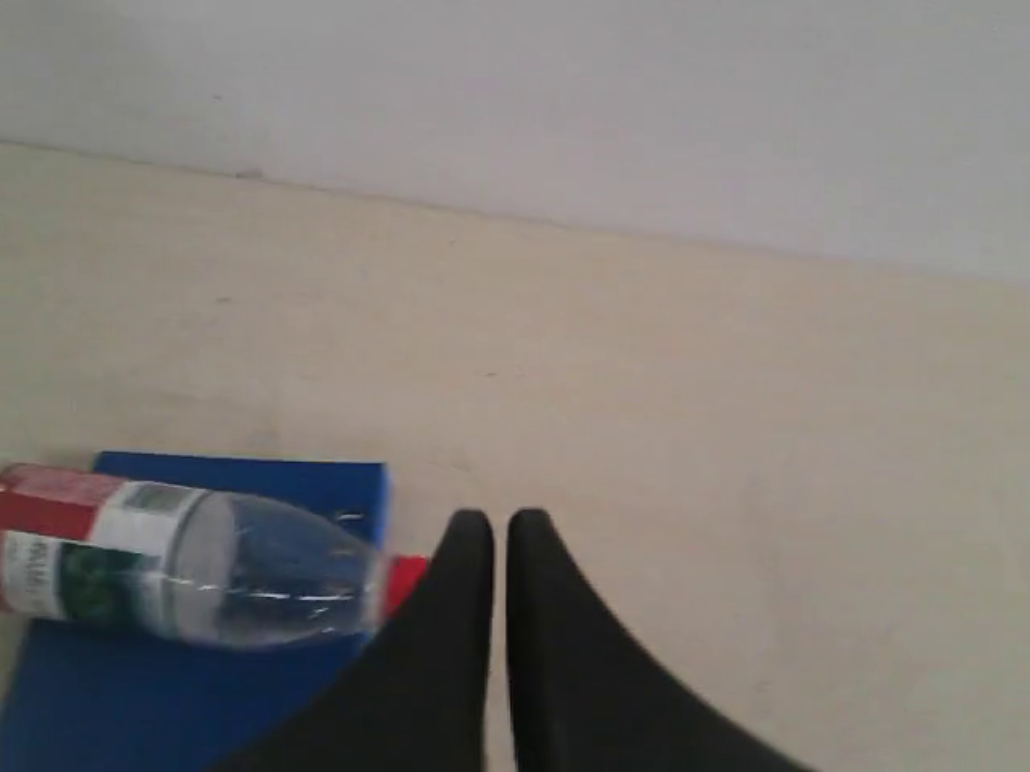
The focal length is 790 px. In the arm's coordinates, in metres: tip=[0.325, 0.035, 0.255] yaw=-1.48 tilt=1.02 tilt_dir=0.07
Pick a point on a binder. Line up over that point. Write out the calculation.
Binder: pixel (145, 708)
Spot straight below the gripper: below the picture
Offset right in the picture ≈ -0.139 m
Offset up in the picture ≈ 0.041 m
Picture right, in the arm's axes = (cos(yaw), sin(yaw)) = (cos(-1.48), sin(-1.48)) = (0.091, -0.996)
Picture up, in the arm's axes = (-sin(yaw), cos(yaw)) = (0.996, 0.091)
Move = offset right * picture right + offset up * picture up = -0.139 * (0.091, -0.996) + 0.041 * (0.996, 0.091) = (0.028, 0.142) m
Target = tip + move = (0.325, 0.035) + (0.028, 0.142) = (0.353, 0.177) m
Distance to move = sqrt(0.028^2 + 0.142^2) = 0.145 m
Lined up before moving (within 0.02 m)? 0.145 >= 0.02, so no
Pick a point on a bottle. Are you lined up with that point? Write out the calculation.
Bottle: pixel (176, 562)
Spot straight below the gripper: below the picture
Offset right in the picture ≈ -0.121 m
Offset up in the picture ≈ 0.080 m
Picture right, in the arm's axes = (cos(yaw), sin(yaw)) = (cos(-1.48), sin(-1.48)) = (0.091, -0.996)
Picture up, in the arm's axes = (-sin(yaw), cos(yaw)) = (0.996, 0.091)
Move = offset right * picture right + offset up * picture up = -0.121 * (0.091, -0.996) + 0.080 * (0.996, 0.091) = (0.069, 0.128) m
Target = tip + move = (0.325, 0.035) + (0.069, 0.128) = (0.394, 0.163) m
Distance to move = sqrt(0.069^2 + 0.128^2) = 0.145 m
Lined up (within 0.02 m)? 0.145 >= 0.02, so no
